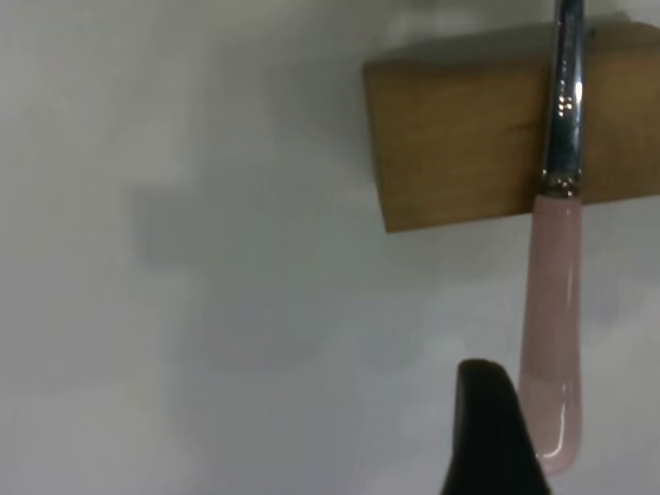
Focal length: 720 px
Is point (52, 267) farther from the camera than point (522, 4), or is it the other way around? Point (52, 267)
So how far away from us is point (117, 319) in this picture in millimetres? Around 205 millimeters
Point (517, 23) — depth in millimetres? Around 175 millimeters
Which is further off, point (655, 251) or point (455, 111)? Point (655, 251)
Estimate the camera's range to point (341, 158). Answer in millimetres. Around 188 millimeters
